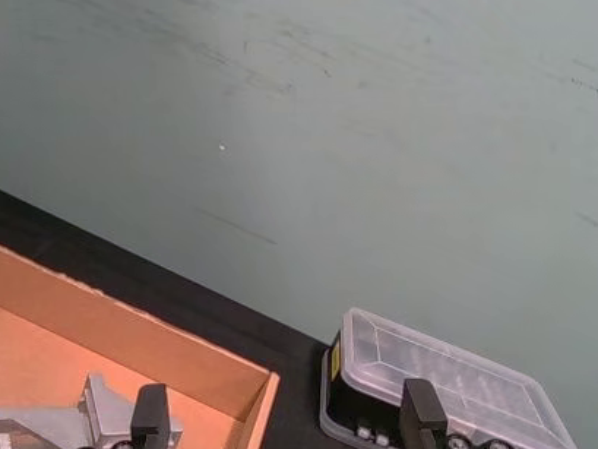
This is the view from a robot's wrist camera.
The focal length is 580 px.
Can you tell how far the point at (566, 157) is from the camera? 65.0 centimetres
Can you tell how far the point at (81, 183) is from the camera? 76.6 centimetres
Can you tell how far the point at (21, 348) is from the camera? 31.8 centimetres
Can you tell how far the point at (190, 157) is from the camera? 72.6 centimetres
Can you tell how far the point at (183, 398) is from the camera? 34.2 centimetres
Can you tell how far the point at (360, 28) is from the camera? 64.7 centimetres
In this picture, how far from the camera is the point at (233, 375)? 33.8 centimetres
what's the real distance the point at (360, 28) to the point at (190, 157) 25.8 centimetres
